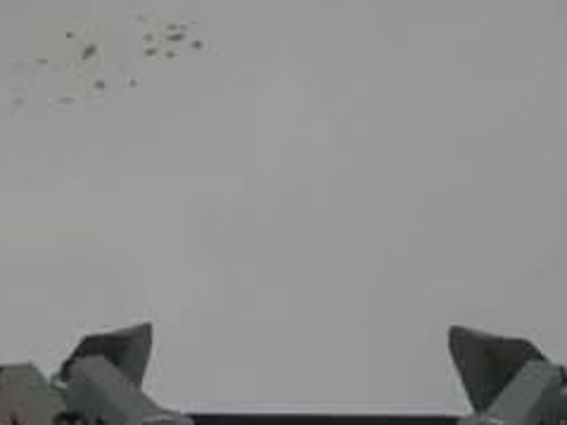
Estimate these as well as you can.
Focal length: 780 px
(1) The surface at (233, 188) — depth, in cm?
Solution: 36 centimetres.
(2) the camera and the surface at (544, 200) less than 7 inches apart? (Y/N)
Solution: N.
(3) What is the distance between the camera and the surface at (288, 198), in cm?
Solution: The surface at (288, 198) sits about 36 centimetres away.
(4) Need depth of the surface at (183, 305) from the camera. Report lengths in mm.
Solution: Close to 317 millimetres.
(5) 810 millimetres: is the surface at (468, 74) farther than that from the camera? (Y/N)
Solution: N.
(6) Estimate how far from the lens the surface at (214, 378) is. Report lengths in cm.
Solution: Its depth is about 29 centimetres.
